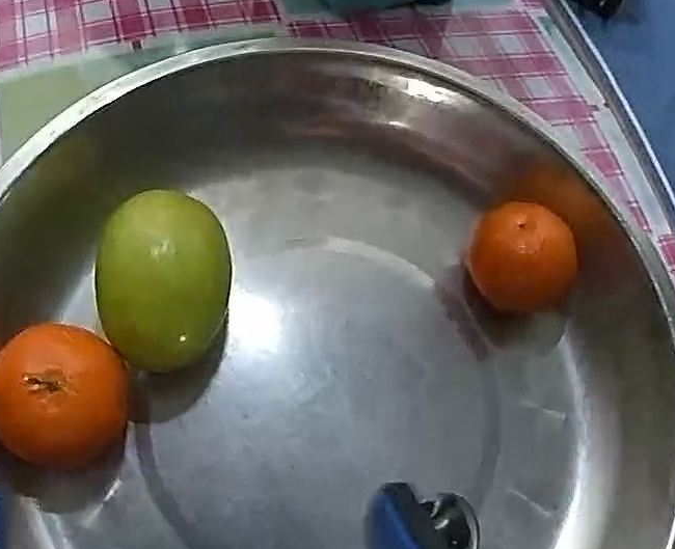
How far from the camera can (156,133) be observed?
197 millimetres

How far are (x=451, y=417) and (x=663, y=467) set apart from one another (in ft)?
0.238

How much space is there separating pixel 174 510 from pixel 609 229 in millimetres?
165

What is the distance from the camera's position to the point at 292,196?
0.216 metres

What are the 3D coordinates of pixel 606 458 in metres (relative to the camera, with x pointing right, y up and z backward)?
(0.091, -0.057, -0.191)

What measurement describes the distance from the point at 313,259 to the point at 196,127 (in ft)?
0.191

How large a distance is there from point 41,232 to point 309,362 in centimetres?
9.2

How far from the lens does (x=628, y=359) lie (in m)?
0.197

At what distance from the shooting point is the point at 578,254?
21.1cm

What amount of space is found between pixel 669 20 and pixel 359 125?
0.232m

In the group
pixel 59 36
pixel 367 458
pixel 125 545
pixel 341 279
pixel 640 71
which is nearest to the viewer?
pixel 125 545

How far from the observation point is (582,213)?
0.208 meters

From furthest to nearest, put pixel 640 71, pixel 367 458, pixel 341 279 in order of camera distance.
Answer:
pixel 640 71 > pixel 341 279 > pixel 367 458

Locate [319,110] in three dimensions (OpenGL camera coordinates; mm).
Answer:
(-5, 56, -214)

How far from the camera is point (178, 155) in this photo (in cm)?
20.4

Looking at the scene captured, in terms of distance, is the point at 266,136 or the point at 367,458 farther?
the point at 266,136

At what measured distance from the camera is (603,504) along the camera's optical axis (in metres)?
0.184

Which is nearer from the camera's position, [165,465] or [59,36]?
[165,465]

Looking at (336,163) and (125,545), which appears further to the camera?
(336,163)

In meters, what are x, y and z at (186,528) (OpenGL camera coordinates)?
(-0.041, -0.073, -0.169)

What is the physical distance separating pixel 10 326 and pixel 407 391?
123 millimetres

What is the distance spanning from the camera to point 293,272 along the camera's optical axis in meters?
0.207

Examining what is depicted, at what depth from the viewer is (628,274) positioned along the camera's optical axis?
0.200 m
